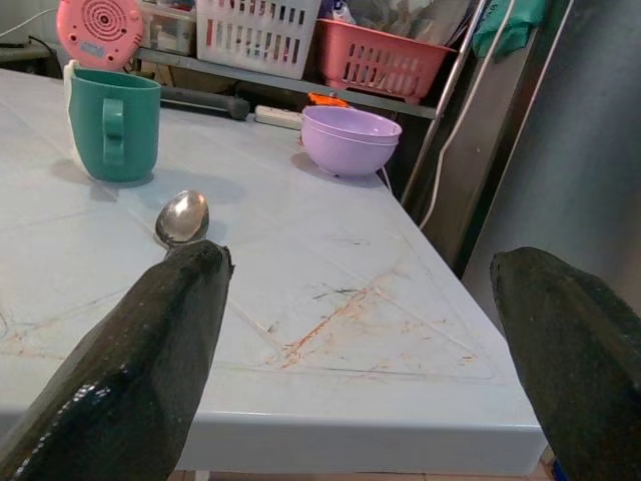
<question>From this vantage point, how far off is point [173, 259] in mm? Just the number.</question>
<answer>82</answer>
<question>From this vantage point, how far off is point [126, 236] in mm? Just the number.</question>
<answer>312</answer>
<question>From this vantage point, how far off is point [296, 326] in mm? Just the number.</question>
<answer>260</answer>
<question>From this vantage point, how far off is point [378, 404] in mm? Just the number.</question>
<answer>215</answer>
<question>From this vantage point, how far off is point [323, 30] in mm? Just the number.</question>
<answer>791</answer>
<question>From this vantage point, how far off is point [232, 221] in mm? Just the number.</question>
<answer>373</answer>
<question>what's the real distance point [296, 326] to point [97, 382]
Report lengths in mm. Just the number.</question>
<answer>210</answer>
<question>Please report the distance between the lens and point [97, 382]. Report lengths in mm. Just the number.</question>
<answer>54</answer>
